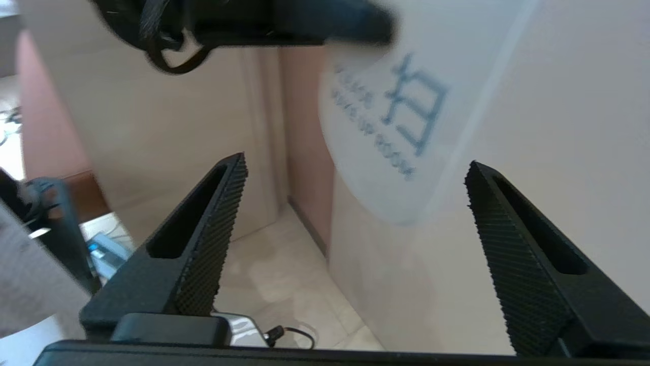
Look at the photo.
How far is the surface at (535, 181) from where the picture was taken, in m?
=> ~0.318 metres
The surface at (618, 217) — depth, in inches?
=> ~10.5 inches
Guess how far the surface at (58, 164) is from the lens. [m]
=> ~0.727 metres
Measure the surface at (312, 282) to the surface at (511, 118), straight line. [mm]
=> ~810 millimetres
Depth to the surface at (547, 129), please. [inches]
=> ~11.5 inches
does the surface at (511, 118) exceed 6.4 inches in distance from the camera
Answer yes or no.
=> yes
